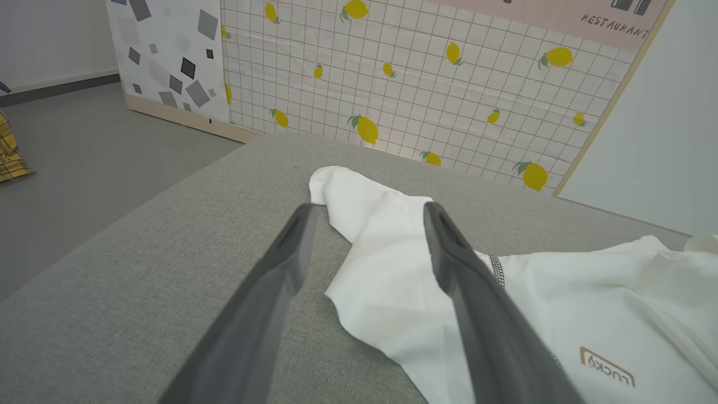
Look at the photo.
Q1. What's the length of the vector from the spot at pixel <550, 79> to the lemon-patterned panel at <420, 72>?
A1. Around 36.9 centimetres.

